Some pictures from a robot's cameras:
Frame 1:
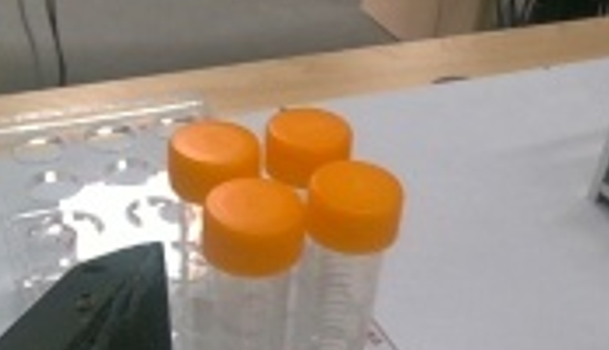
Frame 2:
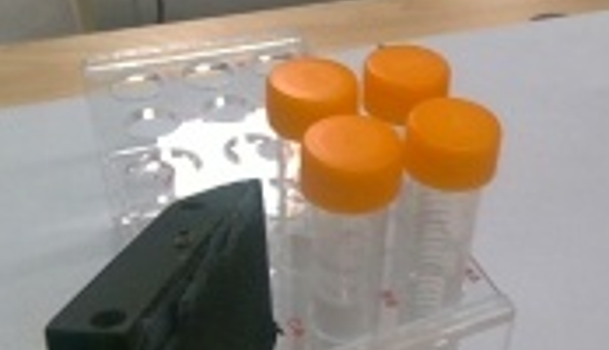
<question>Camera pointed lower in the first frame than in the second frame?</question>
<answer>no</answer>
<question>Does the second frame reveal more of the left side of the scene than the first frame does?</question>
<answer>yes</answer>
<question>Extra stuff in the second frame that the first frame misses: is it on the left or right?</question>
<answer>left</answer>
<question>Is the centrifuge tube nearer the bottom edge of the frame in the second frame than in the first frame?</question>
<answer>no</answer>
